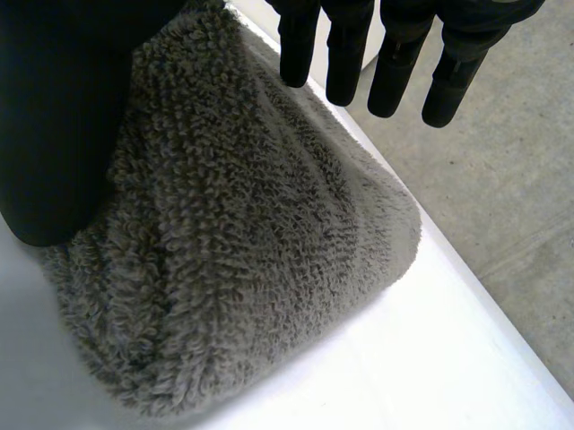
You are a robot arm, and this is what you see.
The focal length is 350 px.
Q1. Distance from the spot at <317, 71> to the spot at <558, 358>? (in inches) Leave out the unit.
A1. 28.7

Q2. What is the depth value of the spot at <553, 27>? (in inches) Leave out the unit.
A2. 25.4

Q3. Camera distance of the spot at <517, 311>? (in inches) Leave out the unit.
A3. 22.8

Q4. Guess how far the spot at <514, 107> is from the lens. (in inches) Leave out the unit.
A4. 25.9

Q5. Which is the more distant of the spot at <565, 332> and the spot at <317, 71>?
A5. spot at <317, 71>

